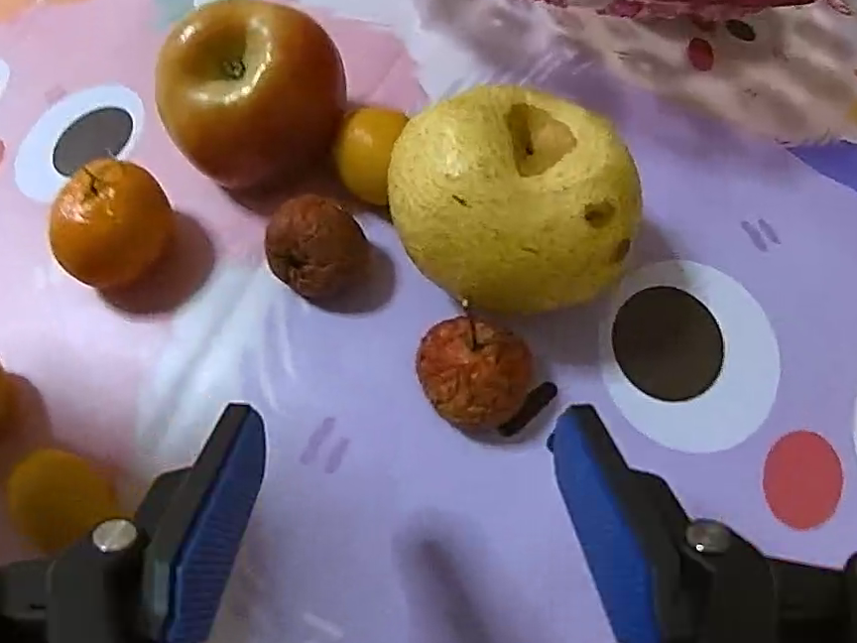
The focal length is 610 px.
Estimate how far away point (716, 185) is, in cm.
21.2
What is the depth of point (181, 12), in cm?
28.1
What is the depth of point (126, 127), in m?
0.240
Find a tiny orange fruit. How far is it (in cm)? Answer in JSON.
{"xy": [111, 221], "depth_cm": 17.5}
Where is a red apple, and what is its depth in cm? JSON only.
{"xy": [249, 82], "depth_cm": 18.0}
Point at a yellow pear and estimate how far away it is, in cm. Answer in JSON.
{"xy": [514, 190], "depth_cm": 14.7}
